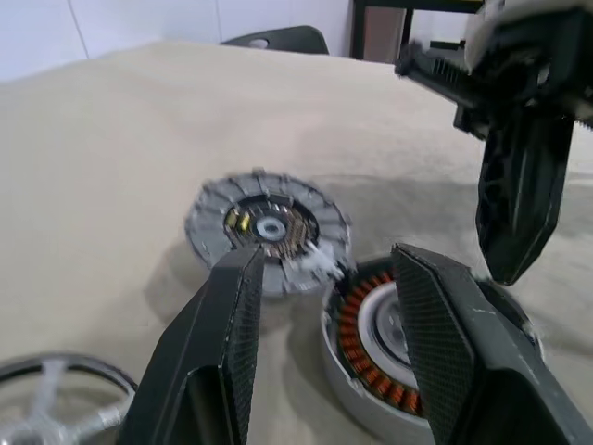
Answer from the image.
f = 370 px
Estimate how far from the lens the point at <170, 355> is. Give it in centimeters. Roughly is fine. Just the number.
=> 6
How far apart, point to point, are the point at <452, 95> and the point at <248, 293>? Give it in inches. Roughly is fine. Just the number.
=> 6
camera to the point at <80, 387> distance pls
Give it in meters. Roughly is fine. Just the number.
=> 0.16
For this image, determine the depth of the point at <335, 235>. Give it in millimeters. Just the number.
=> 189
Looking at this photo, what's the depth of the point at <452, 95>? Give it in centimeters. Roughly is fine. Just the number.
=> 17
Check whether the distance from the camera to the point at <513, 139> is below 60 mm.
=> No.
